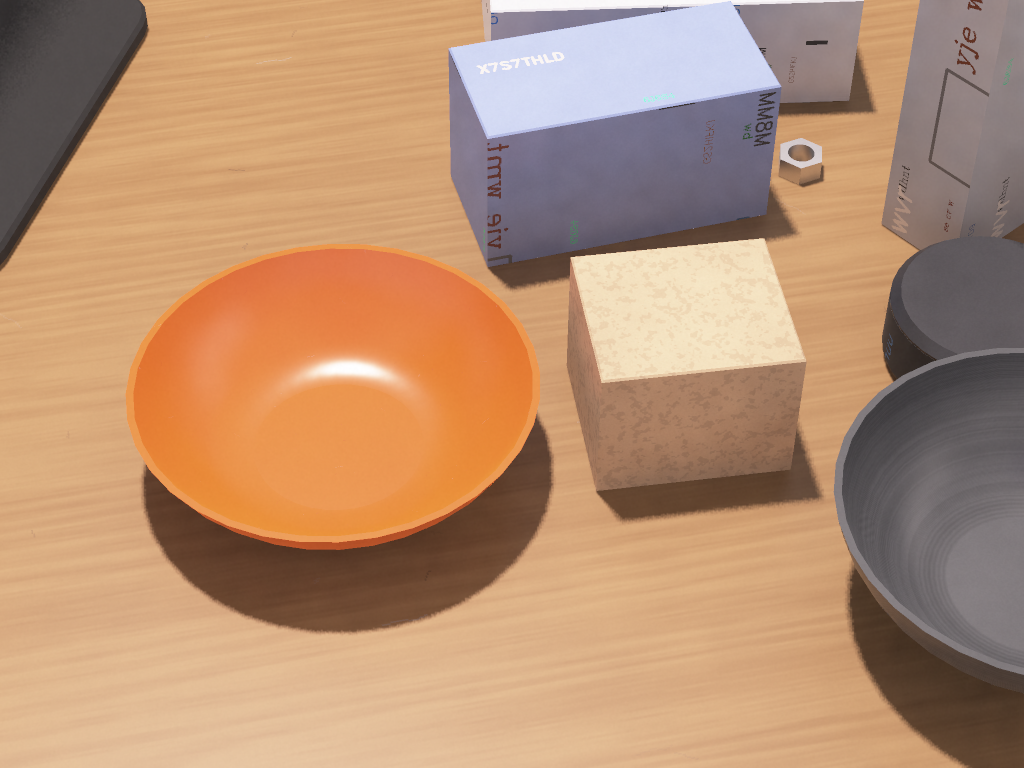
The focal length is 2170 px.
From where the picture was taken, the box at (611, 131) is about 37 inches away.
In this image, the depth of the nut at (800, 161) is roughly 40 inches.
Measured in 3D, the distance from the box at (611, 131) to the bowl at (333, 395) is 6 inches.
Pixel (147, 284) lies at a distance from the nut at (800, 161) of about 12 inches.
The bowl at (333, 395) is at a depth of 36 inches.
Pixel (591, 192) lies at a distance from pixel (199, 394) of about 8 inches.
